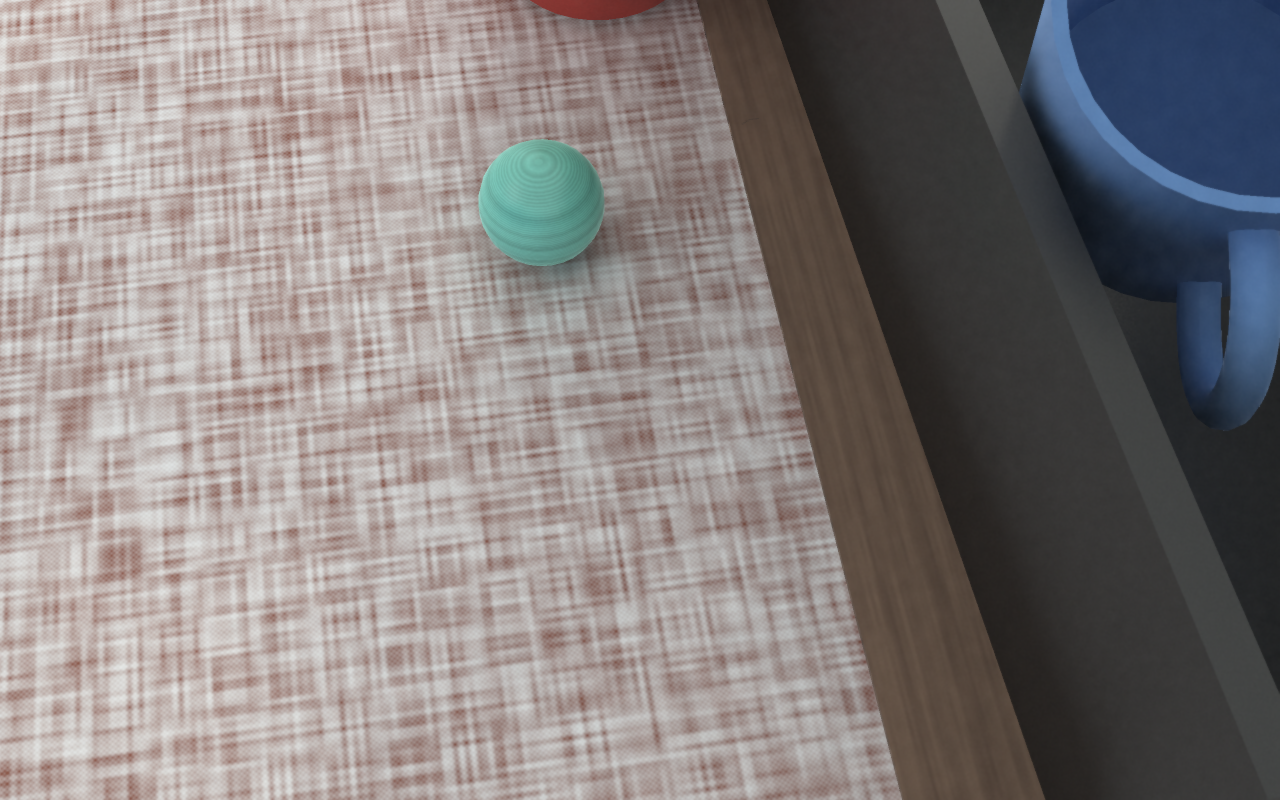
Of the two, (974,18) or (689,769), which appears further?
(689,769)

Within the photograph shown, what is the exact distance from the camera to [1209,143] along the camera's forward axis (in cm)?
45.9

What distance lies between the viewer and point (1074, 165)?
390mm

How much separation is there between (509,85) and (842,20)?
0.377ft

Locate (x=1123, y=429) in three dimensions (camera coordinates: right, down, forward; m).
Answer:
(0.090, 0.005, 0.344)

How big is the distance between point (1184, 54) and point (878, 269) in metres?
0.09

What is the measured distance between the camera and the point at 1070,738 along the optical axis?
0.40m

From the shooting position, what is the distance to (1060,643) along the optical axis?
1.307 ft

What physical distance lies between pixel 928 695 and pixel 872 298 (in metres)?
0.12

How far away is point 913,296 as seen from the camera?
0.46m

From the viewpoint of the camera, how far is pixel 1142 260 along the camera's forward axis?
41.9cm

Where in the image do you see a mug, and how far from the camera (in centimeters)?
(1200, 130), 46.0 centimeters

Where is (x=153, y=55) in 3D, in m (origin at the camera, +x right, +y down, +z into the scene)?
(-0.147, -0.104, 0.560)

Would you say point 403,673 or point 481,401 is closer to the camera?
point 403,673

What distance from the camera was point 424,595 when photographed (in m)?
0.46

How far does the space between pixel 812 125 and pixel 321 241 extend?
0.478 feet

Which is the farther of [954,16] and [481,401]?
[481,401]

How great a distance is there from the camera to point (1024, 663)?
1.401 ft
